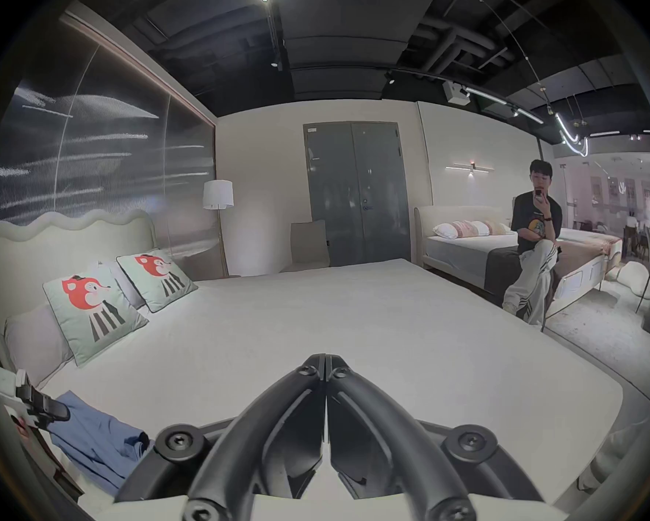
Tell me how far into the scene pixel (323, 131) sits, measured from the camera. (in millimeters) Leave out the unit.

2678

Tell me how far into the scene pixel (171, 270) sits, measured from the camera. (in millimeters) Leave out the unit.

1064

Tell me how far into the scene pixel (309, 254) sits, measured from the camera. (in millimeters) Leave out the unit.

2083

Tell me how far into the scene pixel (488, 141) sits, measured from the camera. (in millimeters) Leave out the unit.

2684

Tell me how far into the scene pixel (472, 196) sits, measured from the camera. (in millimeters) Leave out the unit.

2858

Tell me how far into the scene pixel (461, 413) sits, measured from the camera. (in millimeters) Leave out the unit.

232

